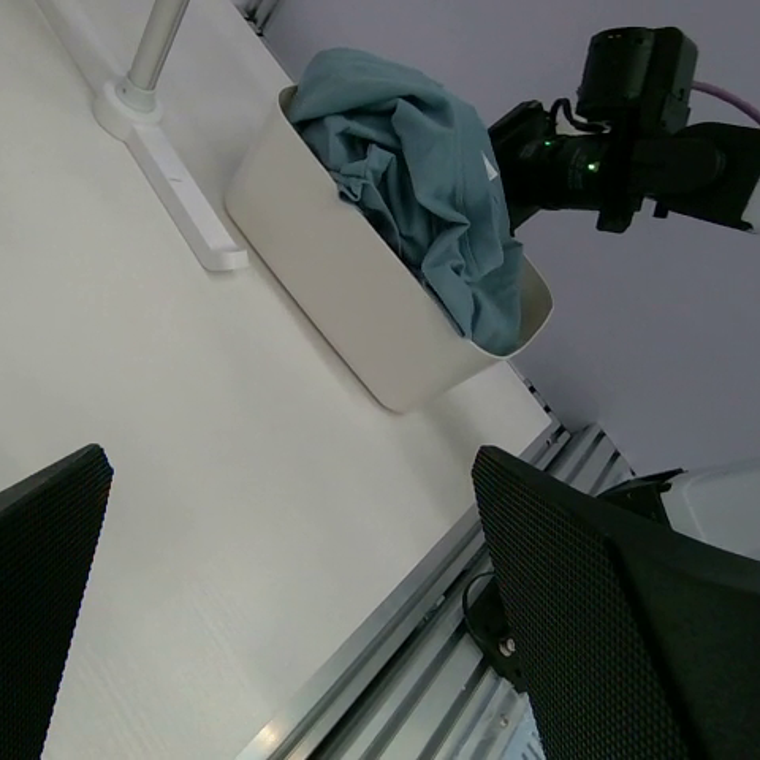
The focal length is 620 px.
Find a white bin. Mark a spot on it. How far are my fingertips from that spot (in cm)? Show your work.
Where the fingertips would meet: pixel (292, 465), depth ≈ 14.9 cm
White bin: pixel (341, 273), depth ≈ 50.4 cm
Forward = object depth − fingertip depth = 50.4 − 14.9 = 35.5 cm
Right of the fingertips ≈ 3.5 cm
Down from the fingertips ≈ -11.1 cm
Distance = √(forward² + right² + down²) = √(35.5² + 3.5² + (-11.1)²) = 37.4 cm
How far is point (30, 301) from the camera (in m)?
0.404
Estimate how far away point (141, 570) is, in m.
0.354
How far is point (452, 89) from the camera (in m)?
0.749
